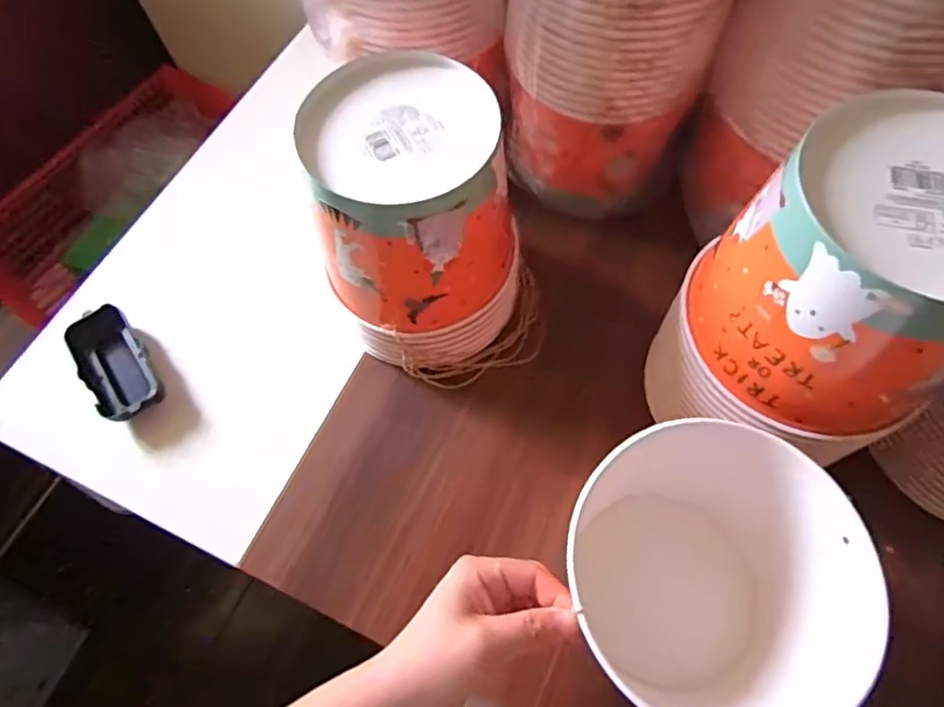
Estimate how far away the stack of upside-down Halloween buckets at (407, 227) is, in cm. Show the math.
Opposite edges: (387, 52), (430, 366)
True span ~ 24.5 cm
Span in pixels = sqrt((430 - 387)**2 + (366 - 52)**2) = 317 px
Focal length ~ 590 px
Depth = focal length * true span / span in pixels = 590 * 24.5 / 317 = 45.6 cm
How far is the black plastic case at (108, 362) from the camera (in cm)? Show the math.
Opposite edges: (84, 315), (139, 413)
True span ~ 9.5 cm
Span in pixels = sqrt((139 - 84)**2 + (413 - 315)**2) = 112 px
Depth = focal length * true span / span in pixels = 590 * 9.5 / 112 = 50.0 cm
